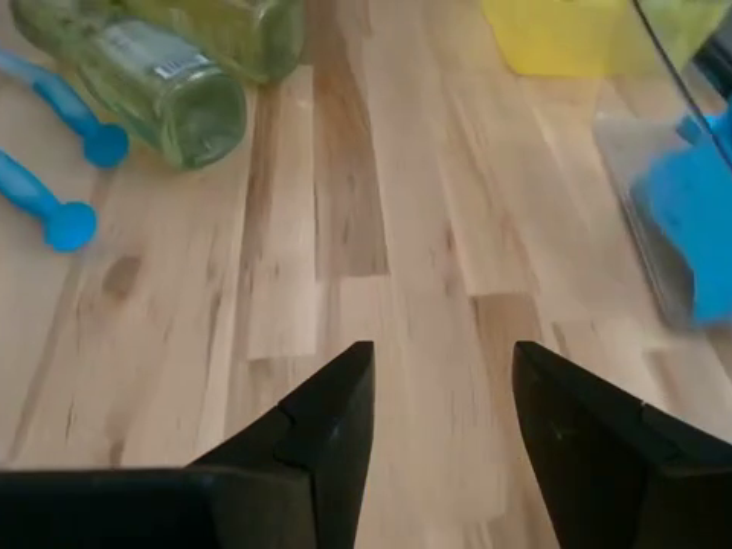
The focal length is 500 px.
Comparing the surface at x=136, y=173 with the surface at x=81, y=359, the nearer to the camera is the surface at x=81, y=359.
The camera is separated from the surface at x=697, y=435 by 2.4 in.
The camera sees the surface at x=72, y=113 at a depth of 13.7 in.
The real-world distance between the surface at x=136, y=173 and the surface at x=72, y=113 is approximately 2.4 in.
